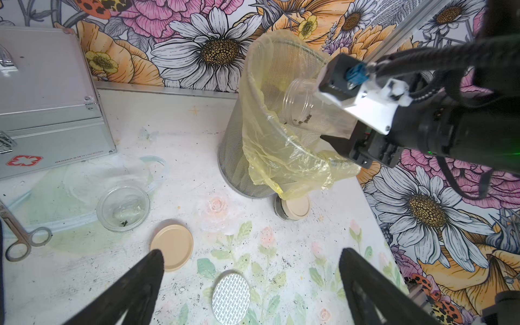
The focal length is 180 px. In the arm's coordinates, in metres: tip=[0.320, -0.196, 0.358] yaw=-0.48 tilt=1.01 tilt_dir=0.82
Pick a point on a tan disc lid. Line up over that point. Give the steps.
Tan disc lid: at (172, 239)
Where the gripper would land: (189, 259)
Offset right in the image ~ -0.038 m
Offset up in the image ~ 0.033 m
Image right, in the arm's axes = (cos(yaw), sin(yaw)) = (cos(-0.48), sin(-0.48)) = (0.887, -0.462)
Image up, in the arm's axes = (-sin(yaw), cos(yaw)) = (0.462, 0.887)
Move = offset right * image right + offset up * image up = -0.038 * (0.887, -0.462) + 0.033 * (0.462, 0.887) = (-0.018, 0.047) m
Goal = tip + move = (0.320, -0.196) + (-0.018, 0.047) = (0.302, -0.149) m
Length of the move = sqrt((-0.018)**2 + 0.047**2) = 0.050 m
Lined up already (within 0.02 m)? 0.050 >= 0.02, so no
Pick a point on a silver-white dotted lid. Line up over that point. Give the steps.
Silver-white dotted lid: at (231, 296)
Where the gripper would land: (189, 259)
Offset right in the image ~ 0.094 m
Offset up in the image ~ -0.062 m
Image right, in the arm's axes = (cos(yaw), sin(yaw)) = (cos(-0.48), sin(-0.48)) = (0.887, -0.462)
Image up, in the arm's axes = (-sin(yaw), cos(yaw)) = (0.462, 0.887)
Move = offset right * image right + offset up * image up = 0.094 * (0.887, -0.462) + (-0.062) * (0.462, 0.887) = (0.055, -0.098) m
Goal = tip + move = (0.320, -0.196) + (0.055, -0.098) = (0.375, -0.294) m
Length of the move = sqrt(0.055**2 + (-0.098)**2) = 0.112 m
Lined up already (within 0.02 m)? 0.112 >= 0.02, so no
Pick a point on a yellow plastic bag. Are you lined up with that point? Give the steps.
Yellow plastic bag: at (286, 166)
Where the gripper would land: (189, 259)
Offset right in the image ~ 0.090 m
Offset up in the image ~ 0.110 m
Image right, in the arm's axes = (cos(yaw), sin(yaw)) = (cos(-0.48), sin(-0.48)) = (0.887, -0.462)
Image up, in the arm's axes = (-sin(yaw), cos(yaw)) = (0.462, 0.887)
Move = offset right * image right + offset up * image up = 0.090 * (0.887, -0.462) + 0.110 * (0.462, 0.887) = (0.131, 0.056) m
Goal = tip + move = (0.320, -0.196) + (0.131, 0.056) = (0.451, -0.140) m
Length of the move = sqrt(0.131**2 + 0.056**2) = 0.142 m
Lined up (within 0.02 m)? 0.142 >= 0.02, so no
